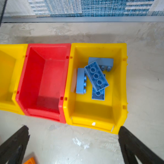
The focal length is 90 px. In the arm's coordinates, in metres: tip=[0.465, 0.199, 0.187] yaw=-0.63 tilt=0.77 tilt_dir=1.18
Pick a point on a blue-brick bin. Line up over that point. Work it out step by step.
Blue-brick bin: pixel (117, 87)
Where the gripper would land: (84, 119)
Error right in the image ≈ 0.075 m
Error up in the image ≈ 0.063 m
Image right, in the arm's axes = (cos(yaw), sin(yaw)) = (cos(-0.63), sin(-0.63)) = (0.808, -0.589)
Image up, in the arm's axes = (-sin(yaw), cos(yaw)) = (0.589, 0.808)
Move = error right × image right + error up × image up = 0.075 × (0.808, -0.589) + 0.063 × (0.589, 0.808) = (0.098, 0.007) m
New position = tip + move = (0.465, 0.199) + (0.098, 0.007) = (0.563, 0.206) m
Length of the move = √(0.098² + 0.007²) = 0.098 m
Lined up to begin with (within 0.02 m)? 0.098 ≥ 0.02, so no
